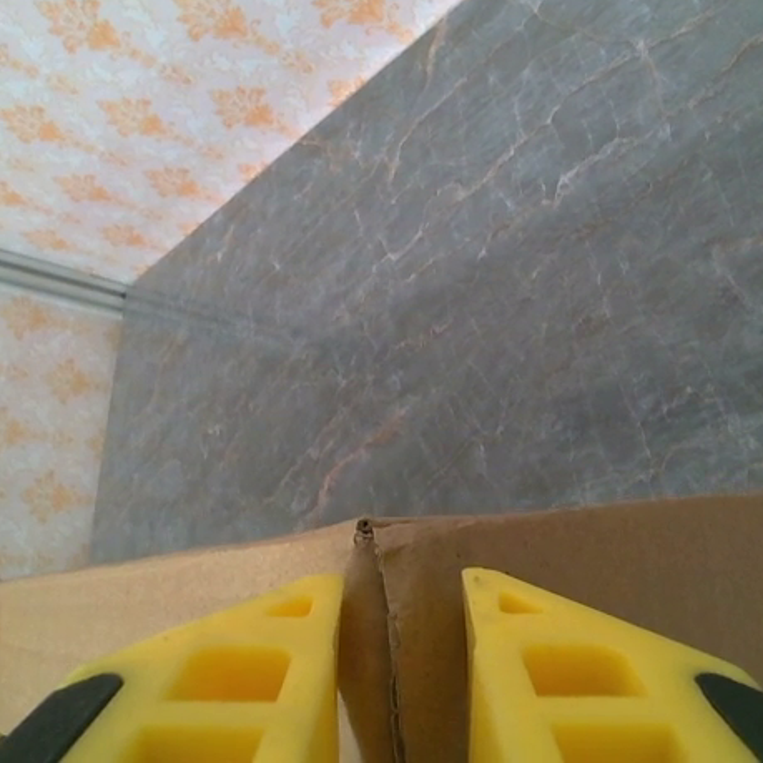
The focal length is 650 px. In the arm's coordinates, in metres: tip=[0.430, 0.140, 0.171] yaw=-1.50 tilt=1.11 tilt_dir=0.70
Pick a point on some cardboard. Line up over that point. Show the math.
Cardboard: pixel (715, 572)
Where the gripper would land: (408, 603)
Error right in the image ≈ 0.008 m
Error up in the image ≈ 0.006 m
Image right, in the arm's axes = (cos(yaw), sin(yaw)) = (cos(-1.50), sin(-1.50)) = (0.071, -0.997)
Image up, in the arm's axes = (-sin(yaw), cos(yaw)) = (0.997, 0.071)
Move = error right * image right + error up * image up = 0.008 * (0.071, -0.997) + 0.006 * (0.997, 0.071) = (0.007, -0.008) m
Target = tip + move = (0.430, 0.140) + (0.007, -0.008) = (0.437, 0.132) m
Length of the move = sqrt(0.007^2 + (-0.008)^2) = 0.011 m
Lined up before moving (within 0.02 m)? 0.011 < 0.02, so yes
